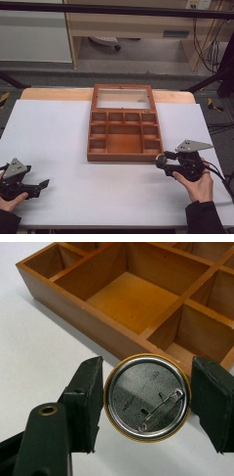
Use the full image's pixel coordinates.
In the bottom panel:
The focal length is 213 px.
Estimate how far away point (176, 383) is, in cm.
9.1
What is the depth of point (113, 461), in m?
0.168
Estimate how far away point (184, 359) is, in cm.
21.5
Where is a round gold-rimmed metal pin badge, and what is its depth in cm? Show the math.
Pixel: (146, 397)
Edges: (147, 354), (147, 441)
Span in the image = 441 - 354 = 87 px
Real span ≈ 3.7 cm
Distance = focal length · real span / span in the image = 213 · 3.7 / 87 = 9.1 cm
